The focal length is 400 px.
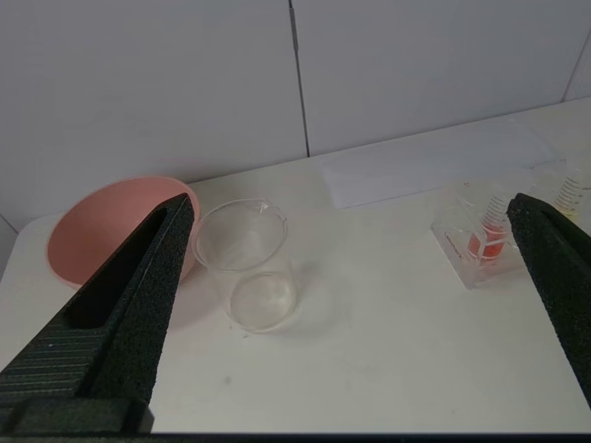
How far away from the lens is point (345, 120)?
0.538 m

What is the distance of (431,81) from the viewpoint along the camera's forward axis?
0.519m

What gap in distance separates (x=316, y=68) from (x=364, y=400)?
0.364 meters

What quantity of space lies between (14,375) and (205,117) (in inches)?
17.97

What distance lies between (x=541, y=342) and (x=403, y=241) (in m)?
0.164

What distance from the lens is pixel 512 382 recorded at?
0.329 meters

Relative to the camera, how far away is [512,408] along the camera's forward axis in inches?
12.45

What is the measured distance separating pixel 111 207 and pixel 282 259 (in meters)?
0.200

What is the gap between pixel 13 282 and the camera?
47.3 cm

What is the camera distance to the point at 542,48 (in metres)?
0.514

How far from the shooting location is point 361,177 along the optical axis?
518 millimetres

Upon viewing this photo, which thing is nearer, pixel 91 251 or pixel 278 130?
pixel 91 251

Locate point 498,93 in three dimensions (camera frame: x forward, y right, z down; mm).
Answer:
(551, 289, -183)

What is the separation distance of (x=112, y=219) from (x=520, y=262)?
0.444 meters

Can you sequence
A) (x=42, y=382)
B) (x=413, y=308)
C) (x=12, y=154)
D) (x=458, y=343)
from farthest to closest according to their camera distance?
(x=12, y=154) → (x=413, y=308) → (x=458, y=343) → (x=42, y=382)

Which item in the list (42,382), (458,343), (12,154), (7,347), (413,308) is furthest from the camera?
(12,154)

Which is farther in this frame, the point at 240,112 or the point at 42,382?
the point at 240,112

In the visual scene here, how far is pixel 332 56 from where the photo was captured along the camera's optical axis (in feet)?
1.547

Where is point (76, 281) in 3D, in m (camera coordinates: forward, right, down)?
(0.395, -0.208, 0.057)

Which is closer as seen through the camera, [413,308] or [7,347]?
[413,308]

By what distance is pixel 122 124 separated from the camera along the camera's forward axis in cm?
47.6

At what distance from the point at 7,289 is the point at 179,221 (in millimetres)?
466

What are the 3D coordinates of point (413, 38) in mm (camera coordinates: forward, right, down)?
(473, 142, -220)
